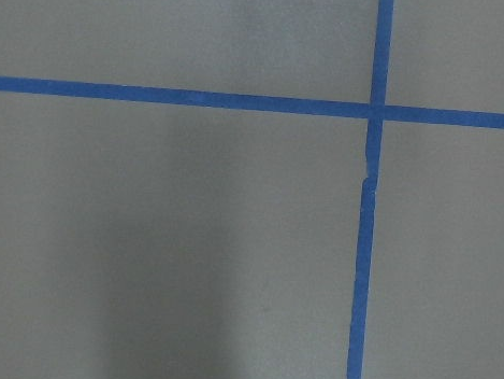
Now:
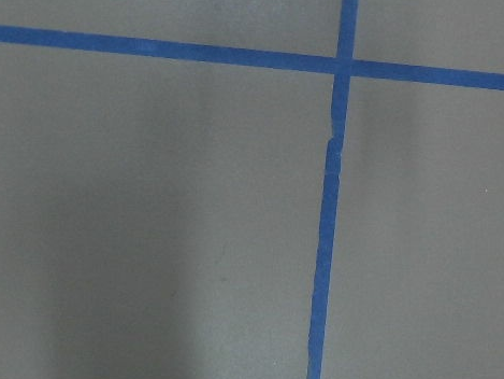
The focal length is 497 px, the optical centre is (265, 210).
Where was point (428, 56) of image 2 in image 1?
[456, 100]
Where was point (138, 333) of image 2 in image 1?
[187, 359]
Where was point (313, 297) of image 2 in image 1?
[350, 327]
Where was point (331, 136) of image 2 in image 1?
[366, 175]
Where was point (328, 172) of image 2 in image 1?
[363, 209]
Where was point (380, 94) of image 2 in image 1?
[412, 136]
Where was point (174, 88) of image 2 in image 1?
[221, 134]
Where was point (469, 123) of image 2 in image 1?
[496, 162]
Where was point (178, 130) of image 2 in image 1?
[225, 172]
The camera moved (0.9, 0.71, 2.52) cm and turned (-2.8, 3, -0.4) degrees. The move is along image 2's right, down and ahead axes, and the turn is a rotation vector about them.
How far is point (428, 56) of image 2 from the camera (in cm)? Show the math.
Same point in image 1: (456, 100)
Lens distortion: small
Corrected for the turn = (456, 100) rotated by (2.8, -3, 0.4) degrees = (430, 78)
Disparity in y = 78 − 56 = 22 px
Pixels from centre = 78 − 210 = -132 px
Depth = (focal length × move down − pixels from centre × move ahead) / disparity = (497 × 0.71 − (-132) × 2.52) / 22 = (352.87 − (-332.64)) / 22 = 685.51 / 22 = 31.2 cm
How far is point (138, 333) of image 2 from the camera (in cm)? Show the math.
Same point in image 1: (187, 359)
Lens distortion: small
Corrected for the turn = (187, 359) rotated by (2.8, -3, 0.4) degrees = (160, 334)
Disparity in x = 160 − 138 = 22 px
Pixels from centre = 160 − 265 = -105 px
Depth = (focal length × move right − pixels from centre × move ahead) / disparity = (497 × 0.9 − (-105) × 2.52) / 22 = (447.3 − (-264.6)) / 22 = 711.9 / 22 = 32.4 cm
